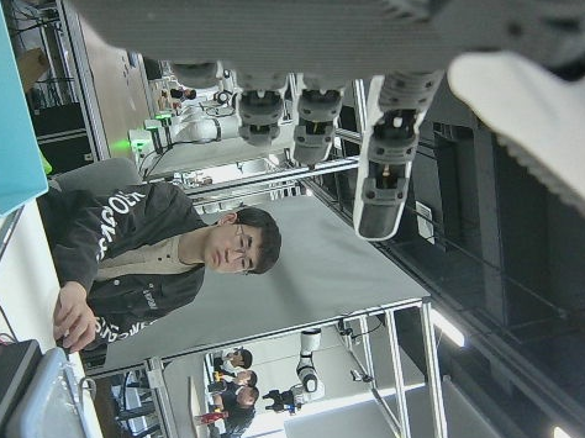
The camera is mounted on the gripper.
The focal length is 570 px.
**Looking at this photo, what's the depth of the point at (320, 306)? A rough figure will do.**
2.58 metres.

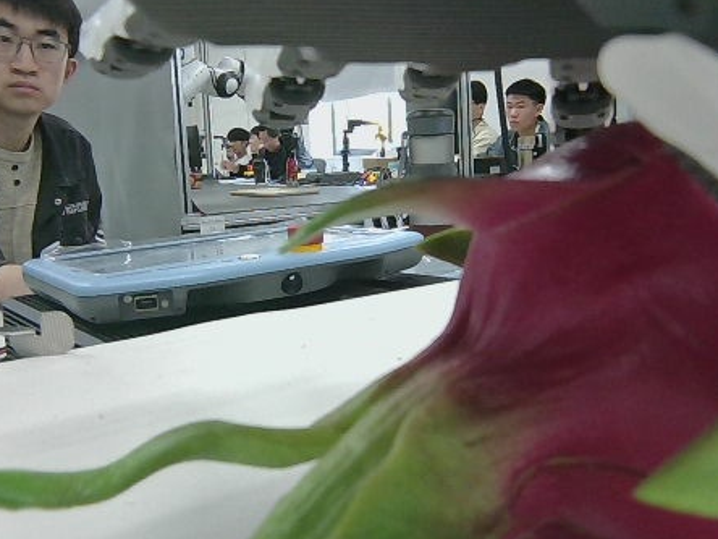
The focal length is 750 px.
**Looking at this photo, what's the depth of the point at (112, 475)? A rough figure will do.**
0.18 metres.

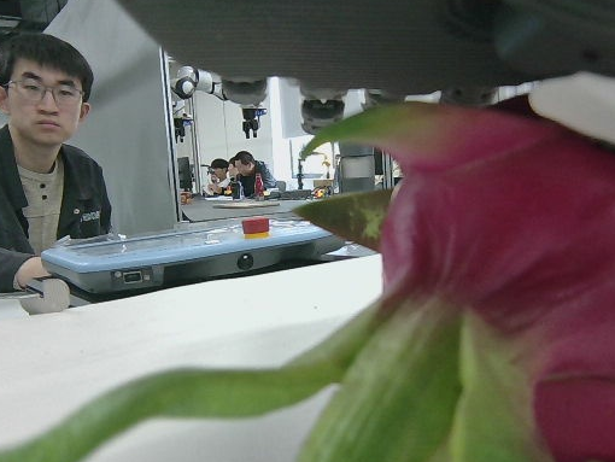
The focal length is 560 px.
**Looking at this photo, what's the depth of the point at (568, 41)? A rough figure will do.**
0.07 metres.

